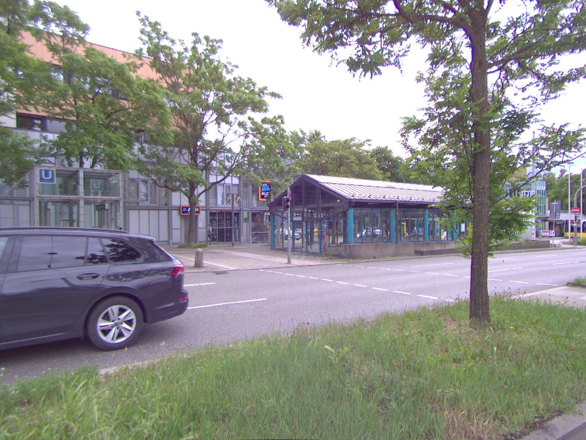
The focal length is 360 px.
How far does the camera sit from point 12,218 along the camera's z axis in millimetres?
22773

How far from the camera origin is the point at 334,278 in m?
10.7

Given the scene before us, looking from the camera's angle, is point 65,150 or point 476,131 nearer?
point 476,131

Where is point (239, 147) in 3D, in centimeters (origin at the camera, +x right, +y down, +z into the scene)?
(-376, -489, 2528)

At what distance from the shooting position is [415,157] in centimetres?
497

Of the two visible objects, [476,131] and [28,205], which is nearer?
[476,131]

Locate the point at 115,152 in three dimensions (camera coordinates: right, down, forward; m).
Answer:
(-7.62, -2.79, 15.29)

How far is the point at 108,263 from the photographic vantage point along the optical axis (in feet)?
14.4

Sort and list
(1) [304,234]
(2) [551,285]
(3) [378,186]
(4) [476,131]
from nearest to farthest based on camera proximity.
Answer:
1. (4) [476,131]
2. (2) [551,285]
3. (1) [304,234]
4. (3) [378,186]

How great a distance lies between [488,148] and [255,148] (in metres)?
20.6

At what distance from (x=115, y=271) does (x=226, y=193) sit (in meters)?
23.2

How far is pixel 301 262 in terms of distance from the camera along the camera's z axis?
16.0m

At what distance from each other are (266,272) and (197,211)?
1977 centimetres

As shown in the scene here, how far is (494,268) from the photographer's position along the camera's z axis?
1290 centimetres

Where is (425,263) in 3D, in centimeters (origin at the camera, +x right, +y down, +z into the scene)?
(557, 176, 1540)

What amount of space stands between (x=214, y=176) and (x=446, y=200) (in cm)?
2862

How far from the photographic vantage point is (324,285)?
9345 mm

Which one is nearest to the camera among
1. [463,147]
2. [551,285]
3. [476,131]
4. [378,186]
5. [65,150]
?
[476,131]

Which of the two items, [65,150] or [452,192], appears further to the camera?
[65,150]

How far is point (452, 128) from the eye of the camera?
4186mm

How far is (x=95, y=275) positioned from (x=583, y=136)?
5.85m

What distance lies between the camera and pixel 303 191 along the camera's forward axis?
23886 millimetres

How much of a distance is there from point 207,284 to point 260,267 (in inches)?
190
